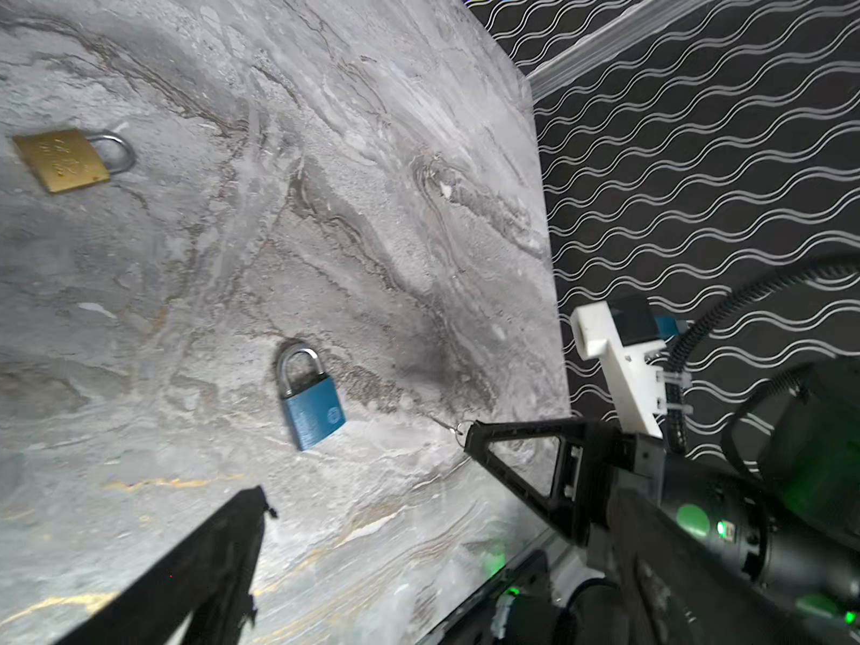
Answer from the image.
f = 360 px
From what you can see on screen, is the blue padlock near <313, 408> up or down from the brass padlock near <62, 157>?
=> down
So, are my fingers currently left of the blue padlock near <313, 408>?
=> no
Given that the blue padlock near <313, 408> won't move, must the brass padlock near <62, 157> go left or right to reach it?
=> right
